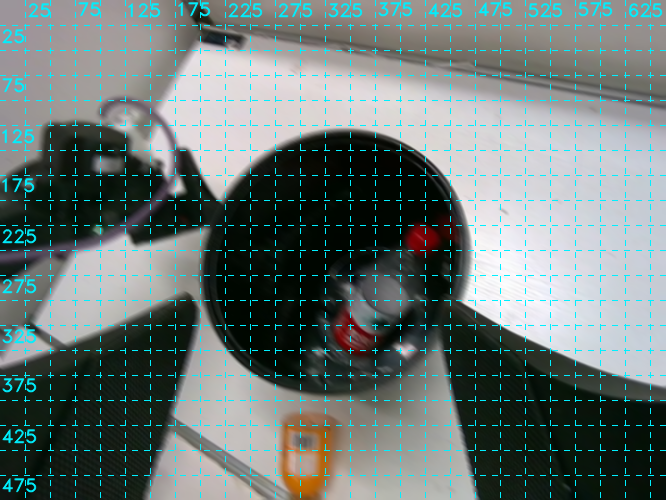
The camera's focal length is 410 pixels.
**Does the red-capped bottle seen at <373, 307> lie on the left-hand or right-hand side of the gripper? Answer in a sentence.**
It's right for the red-capped bottle seen at <373, 307>.

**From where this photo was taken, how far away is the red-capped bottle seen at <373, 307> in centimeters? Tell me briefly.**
Around 46.7 centimetres.

